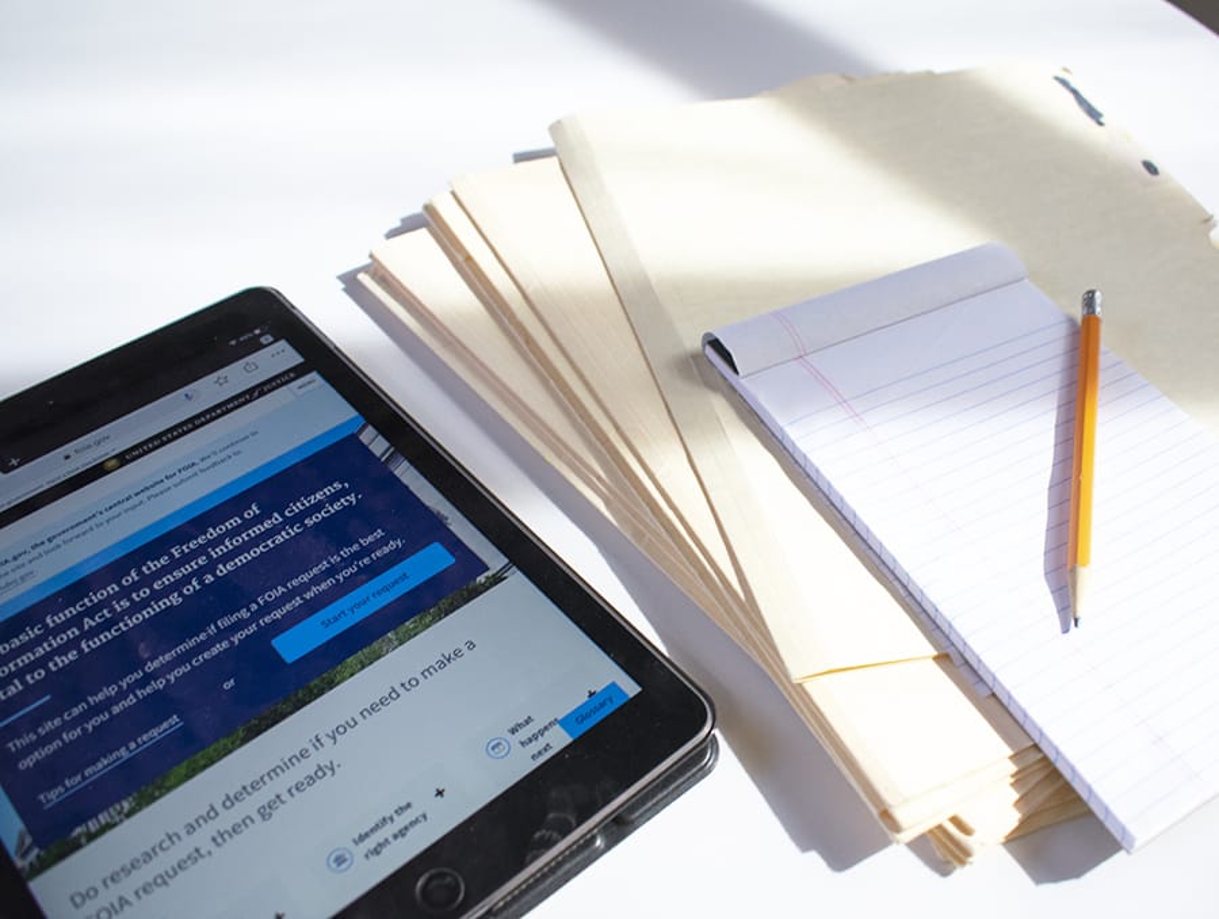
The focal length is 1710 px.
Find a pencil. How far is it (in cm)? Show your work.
Position in the image: (1084, 453)
Edges: (1076, 624), (1092, 290)
Span in the image = √((1092 - 1076)² + (624 - 290)²) = 334 px
True span ≈ 13.0 cm
Distance = focal length · true span / span in the image = 1710 · 13.0 / 334 = 66.6 cm
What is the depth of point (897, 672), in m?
0.621
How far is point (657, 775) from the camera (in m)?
0.601
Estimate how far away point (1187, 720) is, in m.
0.599
